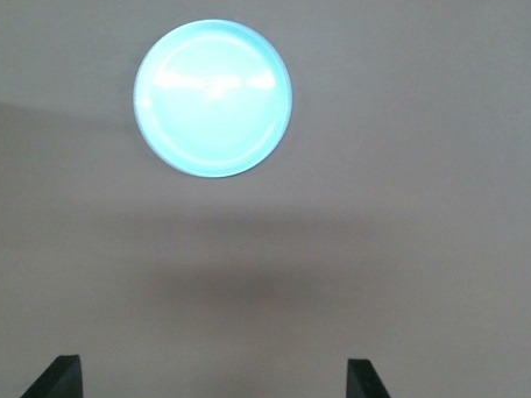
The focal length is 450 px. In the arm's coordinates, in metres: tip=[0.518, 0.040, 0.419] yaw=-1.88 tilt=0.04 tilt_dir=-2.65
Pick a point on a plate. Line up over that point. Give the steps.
Plate: pixel (213, 89)
Going straight down, the gripper lands at: (226, 205)
Gap right in the picture ≈ -0.013 m
Gap up in the picture ≈ 0.146 m
Picture right, in the arm's axes = (cos(yaw), sin(yaw)) = (cos(-1.88), sin(-1.88)) = (-0.304, -0.953)
Picture up, in the arm's axes = (-sin(yaw), cos(yaw)) = (0.953, -0.304)
Move = gap right × picture right + gap up × picture up = -0.013 × (-0.304, -0.953) + 0.146 × (0.953, -0.304) = (0.143, -0.032) m
New position = tip + move = (0.518, 0.040) + (0.143, -0.032) = (0.661, 0.008) m
Length of the move = √(0.143² + (-0.032)²) = 0.147 m
Lined up before the move (within 0.02 m)? 0.147 ≥ 0.02, so no
